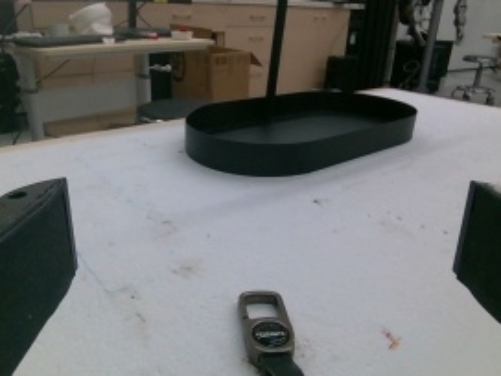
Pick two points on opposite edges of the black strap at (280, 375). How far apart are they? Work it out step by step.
True size ~ 1.4 cm
Opposite edges: (264, 375), (302, 375)
Apparent size = 302 - 264 = 38 px
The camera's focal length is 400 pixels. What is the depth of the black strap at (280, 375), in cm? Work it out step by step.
Distance from the camera = focal length * true size / apparent size = 400 * 1.4 / 38 = 14.7 cm
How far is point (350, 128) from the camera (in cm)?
49.6
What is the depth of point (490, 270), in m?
0.086
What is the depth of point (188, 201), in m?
0.300
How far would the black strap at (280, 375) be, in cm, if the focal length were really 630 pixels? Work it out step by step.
Distance from the camera = focal length * true size / apparent size = 630 * 1.4 / 38 = 23.2 cm
